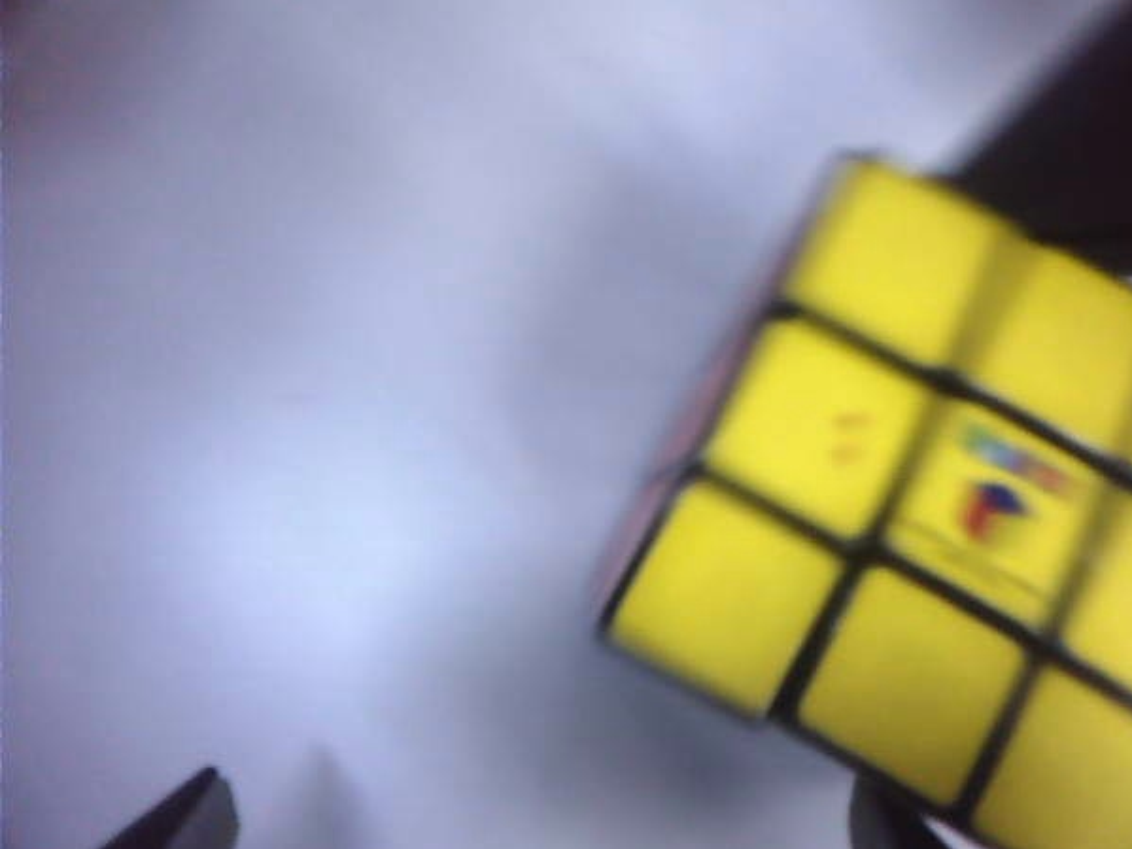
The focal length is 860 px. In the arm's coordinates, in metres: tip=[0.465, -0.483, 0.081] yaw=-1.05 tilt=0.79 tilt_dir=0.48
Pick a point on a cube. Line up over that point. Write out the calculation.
Cube: at (913, 539)
Where the gripper would land: (548, 756)
Offset right in the picture ≈ 0.036 m
Offset up in the picture ≈ 0.024 m
Picture right, in the arm's axes = (cos(yaw), sin(yaw)) = (cos(-1.05), sin(-1.05)) = (0.498, -0.867)
Picture up, in the arm's axes = (-sin(yaw), cos(yaw)) = (0.867, 0.498)
Move = offset right × picture right + offset up × picture up = 0.036 × (0.498, -0.867) + 0.024 × (0.867, 0.498) = (0.039, -0.019) m
Target = tip + move = (0.465, -0.483) + (0.039, -0.019) = (0.504, -0.502) m
Distance to move = √(0.039² + (-0.019)²) = 0.043 m
Lined up before moving (within 0.02 m)? 0.043 ≥ 0.02, so no
